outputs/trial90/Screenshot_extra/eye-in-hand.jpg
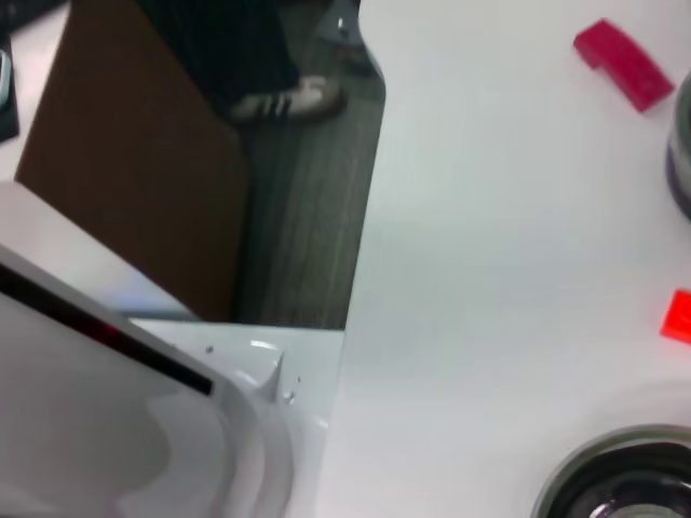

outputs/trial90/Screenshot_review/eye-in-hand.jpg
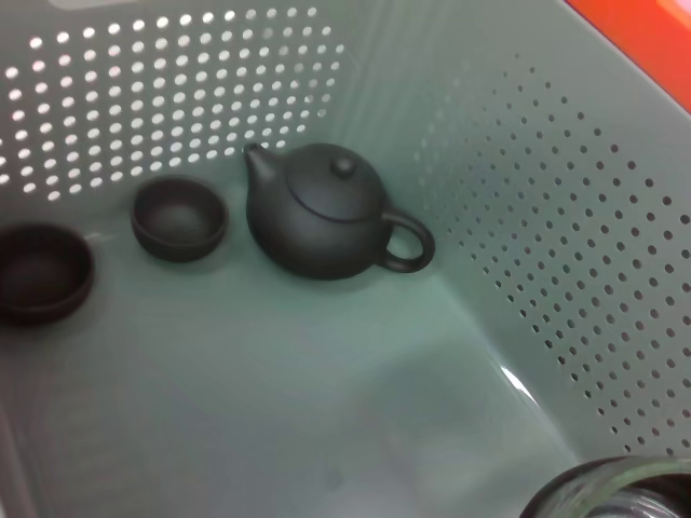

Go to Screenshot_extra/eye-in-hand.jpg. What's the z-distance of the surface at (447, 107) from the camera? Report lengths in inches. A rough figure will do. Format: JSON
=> {"answer_in": 13}
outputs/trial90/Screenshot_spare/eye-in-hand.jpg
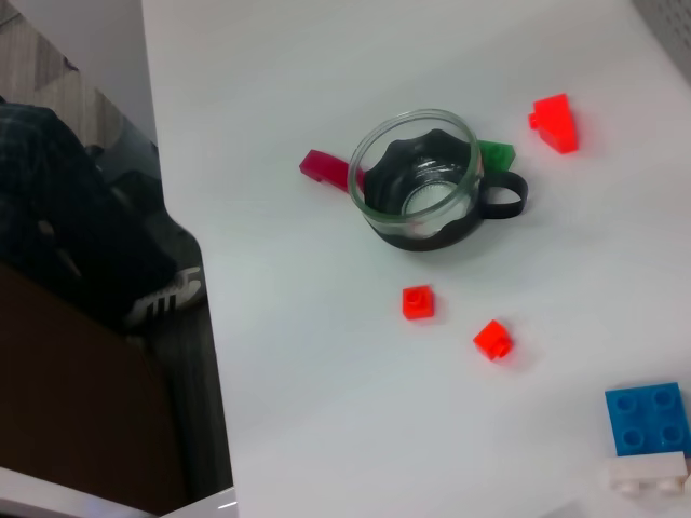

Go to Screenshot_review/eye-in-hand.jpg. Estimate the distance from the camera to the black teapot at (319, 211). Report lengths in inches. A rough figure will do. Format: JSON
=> {"answer_in": 13}
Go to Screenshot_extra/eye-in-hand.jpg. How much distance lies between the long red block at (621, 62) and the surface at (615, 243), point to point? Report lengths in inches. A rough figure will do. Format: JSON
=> {"answer_in": 3}
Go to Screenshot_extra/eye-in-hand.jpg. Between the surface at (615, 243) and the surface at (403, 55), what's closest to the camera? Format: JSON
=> {"answer": "surface at (615, 243)"}
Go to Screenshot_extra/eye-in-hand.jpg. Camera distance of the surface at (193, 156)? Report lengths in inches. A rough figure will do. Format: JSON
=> {"answer_in": 42}
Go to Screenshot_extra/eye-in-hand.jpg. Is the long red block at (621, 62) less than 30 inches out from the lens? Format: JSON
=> {"answer": true}
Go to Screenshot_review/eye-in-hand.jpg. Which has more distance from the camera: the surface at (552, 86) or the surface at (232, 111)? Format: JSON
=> {"answer": "surface at (232, 111)"}
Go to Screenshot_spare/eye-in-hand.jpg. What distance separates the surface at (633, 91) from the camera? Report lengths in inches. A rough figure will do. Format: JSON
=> {"answer_in": 15}
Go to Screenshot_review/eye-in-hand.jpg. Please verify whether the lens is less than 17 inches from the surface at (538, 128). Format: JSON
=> {"answer": true}
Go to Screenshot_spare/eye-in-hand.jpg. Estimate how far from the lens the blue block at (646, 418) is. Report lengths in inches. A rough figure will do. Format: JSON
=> {"answer_in": 11}
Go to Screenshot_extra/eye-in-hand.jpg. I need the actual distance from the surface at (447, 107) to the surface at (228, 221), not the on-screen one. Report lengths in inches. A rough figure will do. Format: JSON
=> {"answer_in": 34}
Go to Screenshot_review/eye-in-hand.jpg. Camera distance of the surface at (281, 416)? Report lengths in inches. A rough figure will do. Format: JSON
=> {"answer_in": 12}
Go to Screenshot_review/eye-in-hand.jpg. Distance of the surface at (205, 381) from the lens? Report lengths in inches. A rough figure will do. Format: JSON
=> {"answer_in": 12}
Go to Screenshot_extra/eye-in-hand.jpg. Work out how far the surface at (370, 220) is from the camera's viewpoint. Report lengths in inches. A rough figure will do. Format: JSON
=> {"answer_in": 12}
